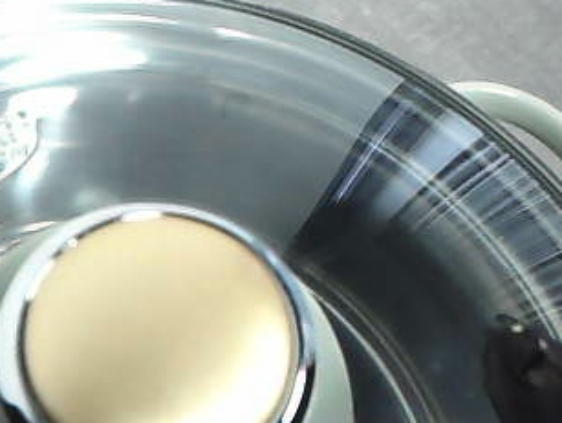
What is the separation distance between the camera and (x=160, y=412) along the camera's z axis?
4.75 inches

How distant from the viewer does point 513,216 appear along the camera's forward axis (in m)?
0.228

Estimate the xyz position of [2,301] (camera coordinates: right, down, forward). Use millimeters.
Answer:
(-44, 14, 130)

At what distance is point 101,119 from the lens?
228 mm

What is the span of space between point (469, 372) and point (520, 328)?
0.368 ft

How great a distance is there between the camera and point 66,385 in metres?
0.120

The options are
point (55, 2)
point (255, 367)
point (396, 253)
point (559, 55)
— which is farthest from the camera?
point (559, 55)

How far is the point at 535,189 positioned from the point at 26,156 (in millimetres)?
137

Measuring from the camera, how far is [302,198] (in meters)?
0.243

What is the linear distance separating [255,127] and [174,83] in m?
0.026

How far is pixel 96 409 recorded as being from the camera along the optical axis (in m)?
0.119

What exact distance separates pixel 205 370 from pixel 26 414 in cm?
2.7

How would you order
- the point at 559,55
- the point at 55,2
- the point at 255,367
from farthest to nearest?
the point at 559,55, the point at 55,2, the point at 255,367

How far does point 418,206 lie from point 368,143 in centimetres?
2.2

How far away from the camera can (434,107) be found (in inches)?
9.20

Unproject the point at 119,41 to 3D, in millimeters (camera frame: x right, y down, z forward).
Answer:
(-44, -47, 225)

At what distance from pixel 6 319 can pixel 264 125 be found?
0.125 meters

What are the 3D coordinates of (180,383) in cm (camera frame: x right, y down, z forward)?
(-1.5, 2.6, 12.4)

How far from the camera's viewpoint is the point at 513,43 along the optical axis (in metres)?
0.445

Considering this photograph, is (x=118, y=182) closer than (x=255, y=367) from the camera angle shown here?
No

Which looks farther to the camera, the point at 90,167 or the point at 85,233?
the point at 90,167

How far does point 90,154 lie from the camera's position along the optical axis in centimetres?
22.8
